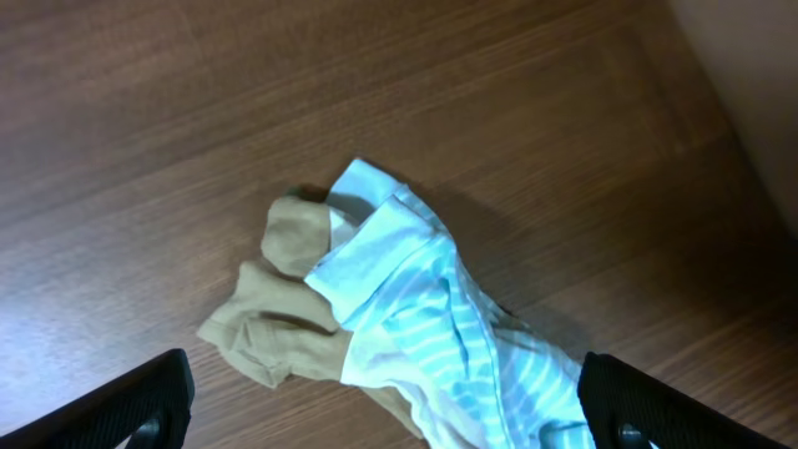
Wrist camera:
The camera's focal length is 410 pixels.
Question: Lateral offset direction of the garment at pixel <272, 329> relative to the TCP: left or right?
Answer: From what I can see, left.

Question: Does the ray from the fingers go within 3 centimetres of the striped cloth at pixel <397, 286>?
Answer: no

Question: The striped cloth: how far in front of the fingers, along the direction the hand points?
Answer: About 11 centimetres along the axis.

Question: In the direction the gripper is pointing, how far off is the garment at pixel <272, 329>?
Answer: Still 11 centimetres.

